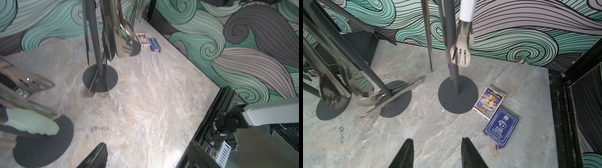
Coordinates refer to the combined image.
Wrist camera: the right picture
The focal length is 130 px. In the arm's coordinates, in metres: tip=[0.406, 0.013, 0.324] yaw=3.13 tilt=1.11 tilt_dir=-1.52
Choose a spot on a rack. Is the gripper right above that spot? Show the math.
Rack: at (454, 81)
Going straight down, the gripper lands at: (448, 167)
Error right in the picture ≈ 0.031 m
Error up in the picture ≈ 0.197 m
Picture right, in the arm's axes = (cos(yaw), sin(yaw)) = (cos(3.13), sin(3.13)) = (-1.000, 0.012)
Picture up, in the arm's axes = (-sin(yaw), cos(yaw)) = (-0.012, -1.000)
Move = error right × picture right + error up × picture up = 0.031 × (-1.000, 0.012) + 0.197 × (-0.012, -1.000) = (-0.033, -0.197) m
New position = tip + move = (0.406, 0.013) + (-0.033, -0.197) = (0.373, -0.184) m
Length of the move = √((-0.033)² + (-0.197)²) = 0.200 m
Lined up (within 0.02 m)? 0.200 ≥ 0.02, so no
